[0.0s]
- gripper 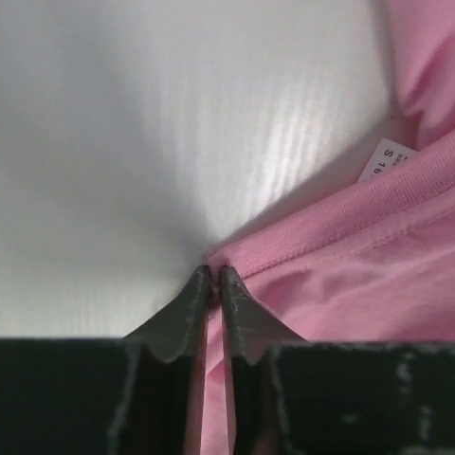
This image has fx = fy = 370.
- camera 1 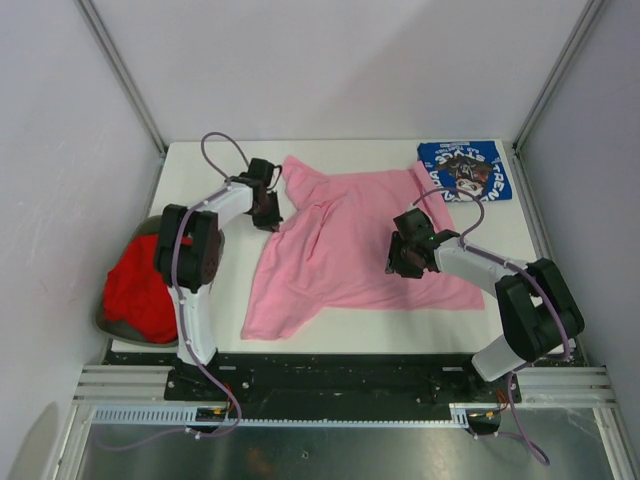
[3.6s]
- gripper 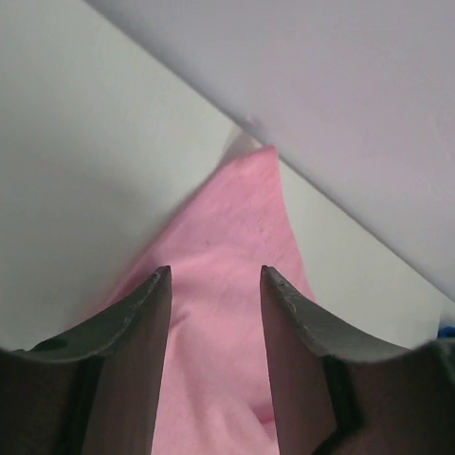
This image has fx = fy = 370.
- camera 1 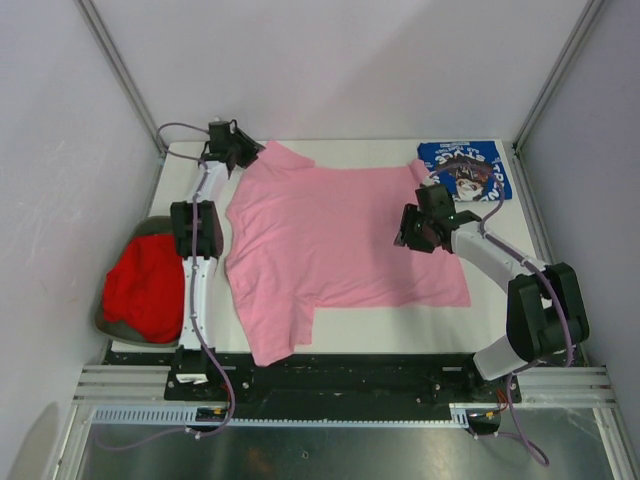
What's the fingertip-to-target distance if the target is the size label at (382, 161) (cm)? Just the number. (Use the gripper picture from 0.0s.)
7.6
